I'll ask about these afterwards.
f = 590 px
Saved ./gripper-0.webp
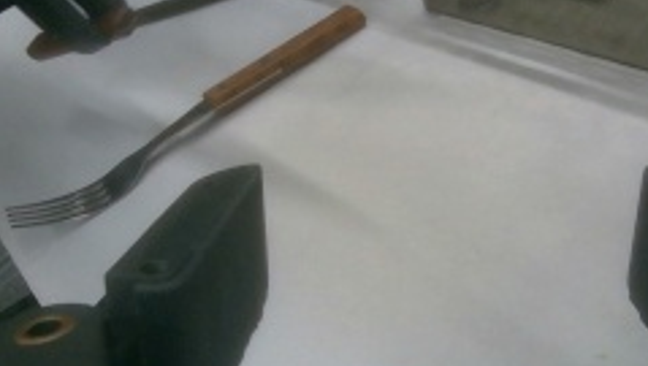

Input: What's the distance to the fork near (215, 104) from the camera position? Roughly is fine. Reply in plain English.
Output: From the lens, the fork near (215, 104) is about 31 cm away.
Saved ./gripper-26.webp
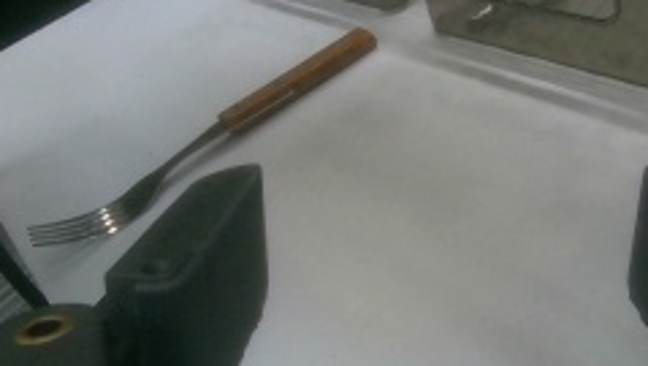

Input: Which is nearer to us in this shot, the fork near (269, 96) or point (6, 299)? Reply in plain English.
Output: Looking at the fork near (269, 96) and point (6, 299), the camera sits closer to the fork near (269, 96).
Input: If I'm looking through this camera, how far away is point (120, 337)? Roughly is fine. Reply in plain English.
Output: In camera coordinates, point (120, 337) has a depth of 7 cm.
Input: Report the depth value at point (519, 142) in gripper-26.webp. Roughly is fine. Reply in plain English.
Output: The camera's distance to point (519, 142) in gripper-26.webp comes out to 25 cm.
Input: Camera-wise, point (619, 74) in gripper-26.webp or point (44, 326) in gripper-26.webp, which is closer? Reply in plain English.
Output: Out of point (619, 74) in gripper-26.webp and point (44, 326) in gripper-26.webp, closest to the camera is point (44, 326) in gripper-26.webp.
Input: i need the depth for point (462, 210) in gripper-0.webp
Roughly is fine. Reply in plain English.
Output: The depth at point (462, 210) in gripper-0.webp is 22 cm.
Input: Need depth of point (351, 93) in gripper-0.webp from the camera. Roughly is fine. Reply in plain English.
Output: The distance between the lens and point (351, 93) in gripper-0.webp is 29 cm.
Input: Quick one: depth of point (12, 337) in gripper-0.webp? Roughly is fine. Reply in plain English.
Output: Point (12, 337) in gripper-0.webp sits 7 cm from the camera.
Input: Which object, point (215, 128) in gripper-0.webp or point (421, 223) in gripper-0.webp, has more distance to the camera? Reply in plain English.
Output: Of the pair point (215, 128) in gripper-0.webp and point (421, 223) in gripper-0.webp, the one farther out is point (215, 128) in gripper-0.webp.
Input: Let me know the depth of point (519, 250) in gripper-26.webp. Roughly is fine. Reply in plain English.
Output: Point (519, 250) in gripper-26.webp appears at a camera distance of 21 cm.
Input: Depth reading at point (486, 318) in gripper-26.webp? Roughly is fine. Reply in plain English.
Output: From where the picture was taken, point (486, 318) in gripper-26.webp is about 20 cm away.
